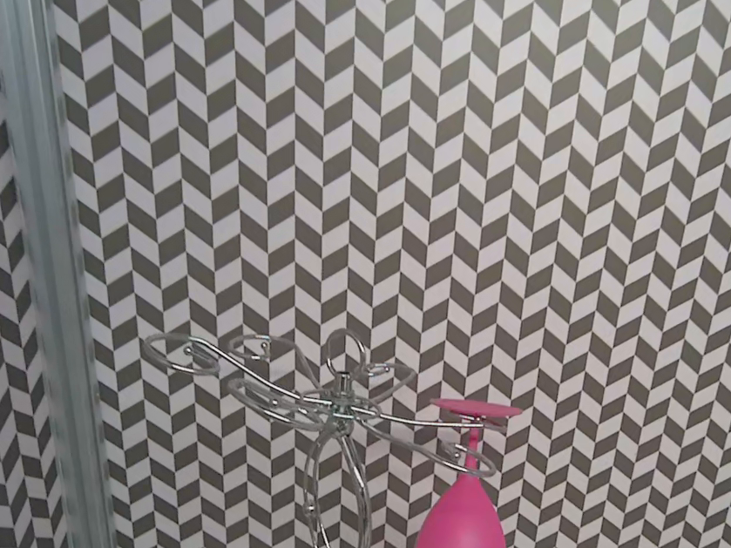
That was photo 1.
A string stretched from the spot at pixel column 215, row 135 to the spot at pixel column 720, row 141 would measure 17.5 in.
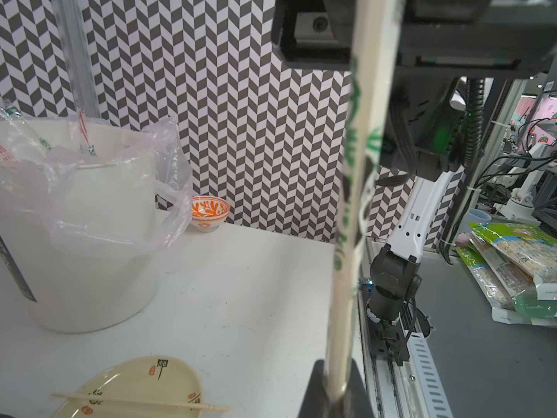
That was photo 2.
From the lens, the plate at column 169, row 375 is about 14.4 in away.
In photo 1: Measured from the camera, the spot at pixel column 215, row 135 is 22.1 in away.
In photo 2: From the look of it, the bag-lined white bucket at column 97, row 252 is 13.1 in from the camera.
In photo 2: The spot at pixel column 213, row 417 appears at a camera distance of 13.1 in.
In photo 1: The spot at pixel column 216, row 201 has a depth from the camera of 22.4 in.
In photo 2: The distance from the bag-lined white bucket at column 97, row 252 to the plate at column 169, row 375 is 6.9 in.
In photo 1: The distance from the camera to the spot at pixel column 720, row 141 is 20.7 in.
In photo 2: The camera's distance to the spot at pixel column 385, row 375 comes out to 14.9 in.
